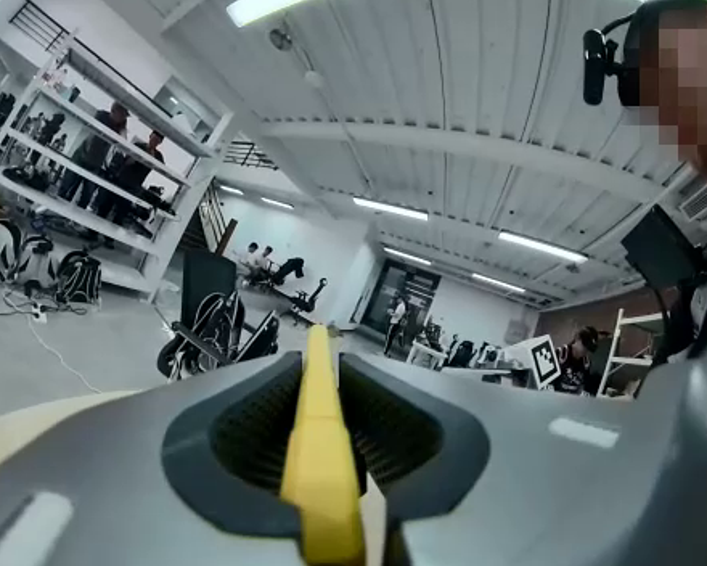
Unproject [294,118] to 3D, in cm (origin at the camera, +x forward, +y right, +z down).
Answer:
(267.5, -73.7, -216.5)

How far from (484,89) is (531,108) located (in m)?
0.407

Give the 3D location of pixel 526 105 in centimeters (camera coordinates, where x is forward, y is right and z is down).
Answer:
(142.0, 142.3, -129.7)

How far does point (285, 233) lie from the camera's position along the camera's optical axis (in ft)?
18.227

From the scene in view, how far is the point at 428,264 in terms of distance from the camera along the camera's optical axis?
223.60 inches

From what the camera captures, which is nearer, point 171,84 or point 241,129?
point 241,129

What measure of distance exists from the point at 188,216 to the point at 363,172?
8.594 feet

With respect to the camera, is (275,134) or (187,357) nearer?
(187,357)

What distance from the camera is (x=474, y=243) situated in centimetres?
455.8

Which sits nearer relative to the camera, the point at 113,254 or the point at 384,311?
the point at 113,254

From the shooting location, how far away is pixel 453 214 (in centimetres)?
380.7

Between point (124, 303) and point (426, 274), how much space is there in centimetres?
563.8

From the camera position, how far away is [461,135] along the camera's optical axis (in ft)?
6.560

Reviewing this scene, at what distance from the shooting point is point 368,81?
1767 mm

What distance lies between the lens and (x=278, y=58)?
1.698 m

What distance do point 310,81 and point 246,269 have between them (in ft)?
14.867

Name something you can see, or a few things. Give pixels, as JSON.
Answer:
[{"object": "knife", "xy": [317, 441]}]

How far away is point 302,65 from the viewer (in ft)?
5.666
